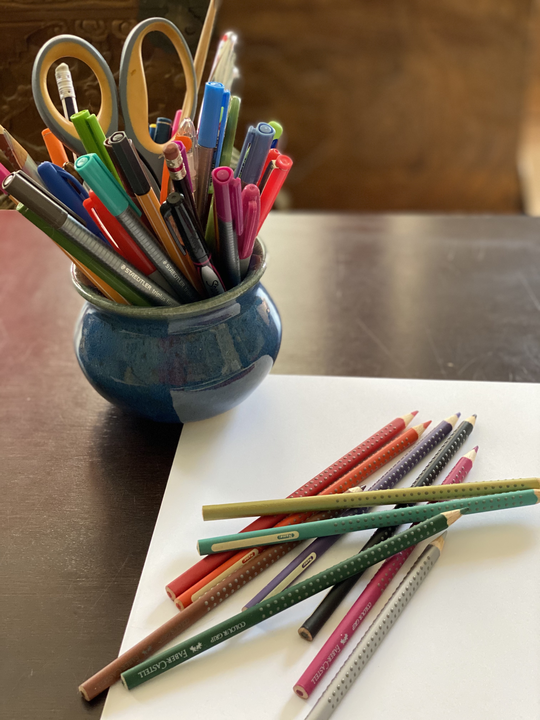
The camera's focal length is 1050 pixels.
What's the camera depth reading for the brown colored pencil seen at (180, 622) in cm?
46.7 cm
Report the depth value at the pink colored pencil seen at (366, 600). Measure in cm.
47.3 cm
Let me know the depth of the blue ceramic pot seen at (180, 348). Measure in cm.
53.5 cm
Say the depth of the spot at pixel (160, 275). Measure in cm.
52.9 cm
